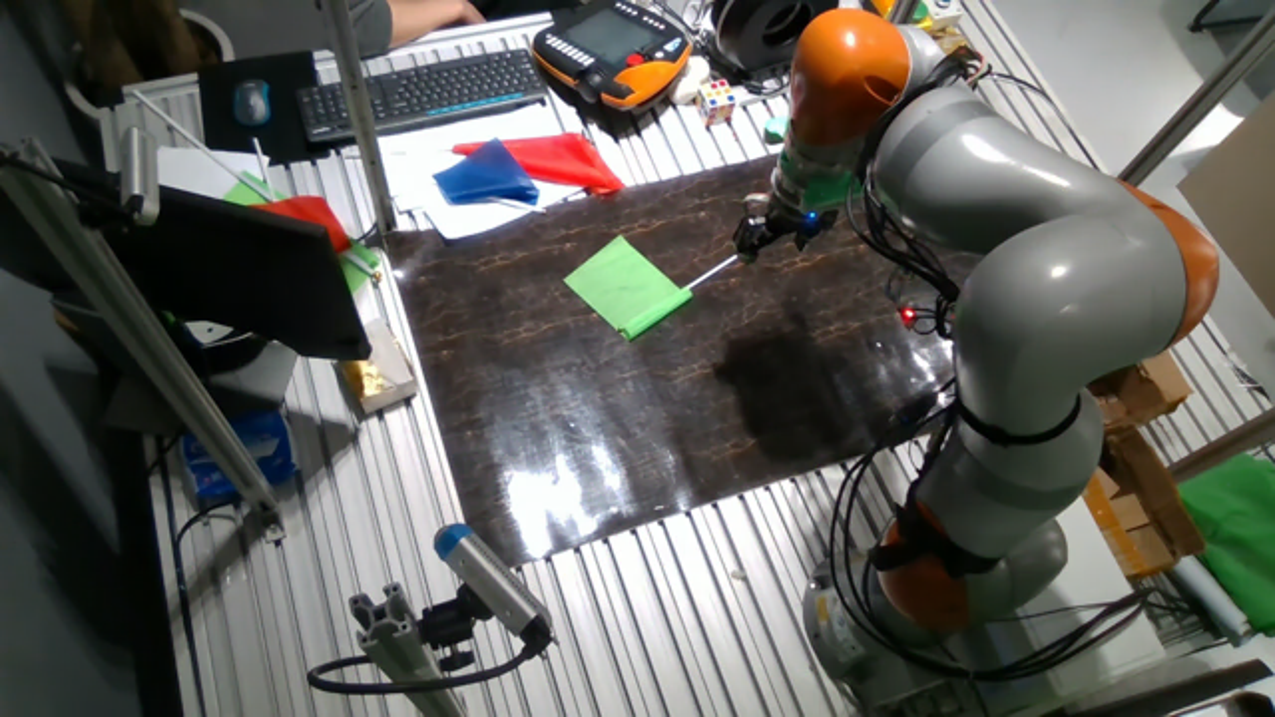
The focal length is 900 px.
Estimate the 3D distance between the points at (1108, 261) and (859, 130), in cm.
37.7
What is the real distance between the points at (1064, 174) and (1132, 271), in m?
0.135
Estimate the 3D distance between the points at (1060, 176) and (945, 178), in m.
0.096
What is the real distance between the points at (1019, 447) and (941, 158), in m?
0.271
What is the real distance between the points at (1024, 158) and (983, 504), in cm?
32.9
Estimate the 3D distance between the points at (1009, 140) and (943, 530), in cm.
38.6
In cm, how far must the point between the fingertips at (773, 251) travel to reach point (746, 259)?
5.3
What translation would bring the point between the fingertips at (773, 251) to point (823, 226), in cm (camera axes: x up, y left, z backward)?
3.3, -6.6, 3.8
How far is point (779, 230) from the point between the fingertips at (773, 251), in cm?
9.1
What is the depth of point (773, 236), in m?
1.257
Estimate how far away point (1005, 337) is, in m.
0.714
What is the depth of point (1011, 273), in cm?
71.7
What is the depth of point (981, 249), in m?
0.855
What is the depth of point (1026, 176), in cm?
80.3
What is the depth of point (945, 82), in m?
0.970
